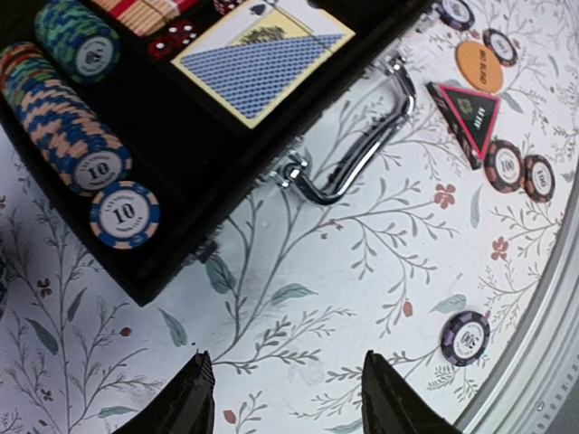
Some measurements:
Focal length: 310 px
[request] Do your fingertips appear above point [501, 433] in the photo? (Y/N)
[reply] Y
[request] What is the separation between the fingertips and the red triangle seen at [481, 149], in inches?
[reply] 7.3 in
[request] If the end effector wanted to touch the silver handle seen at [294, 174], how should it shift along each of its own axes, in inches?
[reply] right 0.1 in, up 1.5 in and forward 3.4 in
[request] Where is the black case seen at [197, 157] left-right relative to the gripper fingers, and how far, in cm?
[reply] left 5.2 cm
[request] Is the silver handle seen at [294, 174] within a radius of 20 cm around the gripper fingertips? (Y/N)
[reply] Y
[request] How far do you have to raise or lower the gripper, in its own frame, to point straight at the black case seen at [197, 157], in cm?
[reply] up 4.3 cm
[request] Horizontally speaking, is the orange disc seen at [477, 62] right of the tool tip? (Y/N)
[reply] Y
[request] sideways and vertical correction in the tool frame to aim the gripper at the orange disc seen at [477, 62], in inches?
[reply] right 5.9 in and up 4.4 in
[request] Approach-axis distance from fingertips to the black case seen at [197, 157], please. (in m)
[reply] 0.103 m
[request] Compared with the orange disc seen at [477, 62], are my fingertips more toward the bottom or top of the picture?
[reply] bottom
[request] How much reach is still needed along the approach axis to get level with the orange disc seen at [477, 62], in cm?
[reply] 16.5 cm
